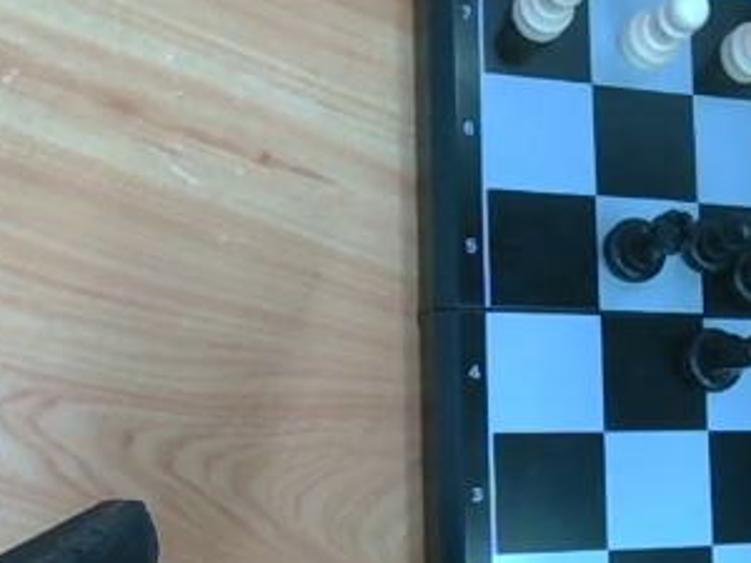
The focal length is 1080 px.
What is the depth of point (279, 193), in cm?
28.5
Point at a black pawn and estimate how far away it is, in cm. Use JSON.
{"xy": [644, 243], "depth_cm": 29.2}
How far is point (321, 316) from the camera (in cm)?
28.6
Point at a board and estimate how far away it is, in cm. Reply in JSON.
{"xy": [624, 484], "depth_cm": 29.1}
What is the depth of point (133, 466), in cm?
26.8
